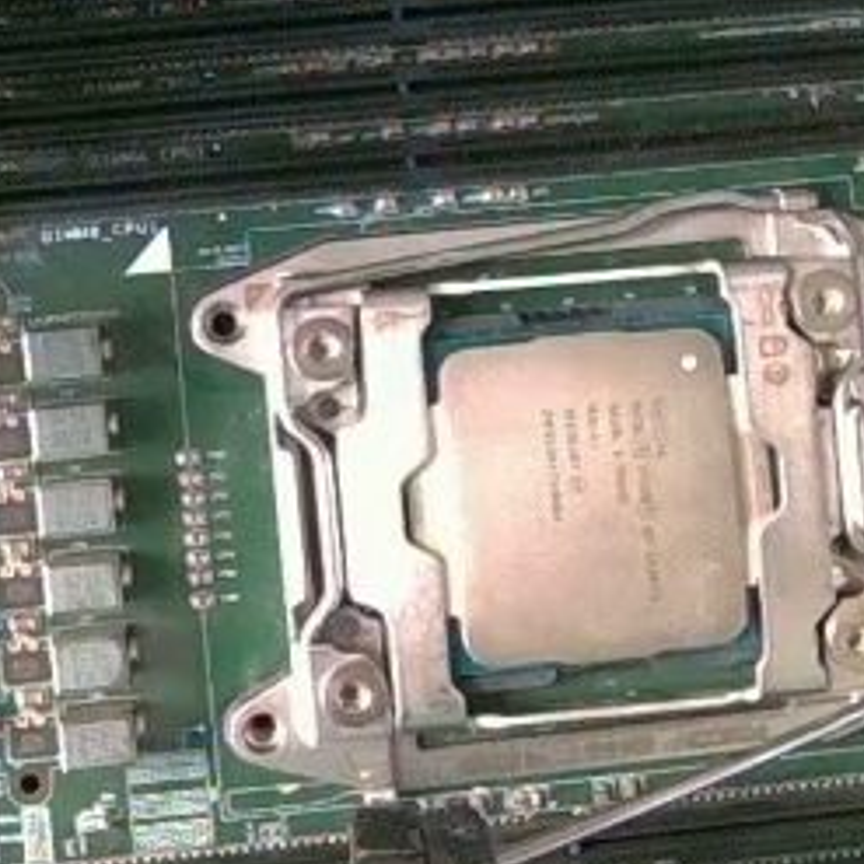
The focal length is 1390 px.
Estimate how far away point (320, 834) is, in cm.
18.8
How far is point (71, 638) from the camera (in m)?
0.182
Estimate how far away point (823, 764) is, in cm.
19.1
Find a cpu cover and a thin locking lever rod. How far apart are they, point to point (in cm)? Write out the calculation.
Cpu cover: at (858, 470), depth: about 18.8 cm
Thin locking lever rod: at (697, 785), depth: about 19.0 cm
Gap in the image plane: about 4.9 cm
Depth gap = 19.0 - 18.8 = 0.2 cm
Straight-line distance = sqrt(gap in the image plane^2 + depth gap^2) = sqrt(4.9^2 + 0.2^2) = 4.9 cm
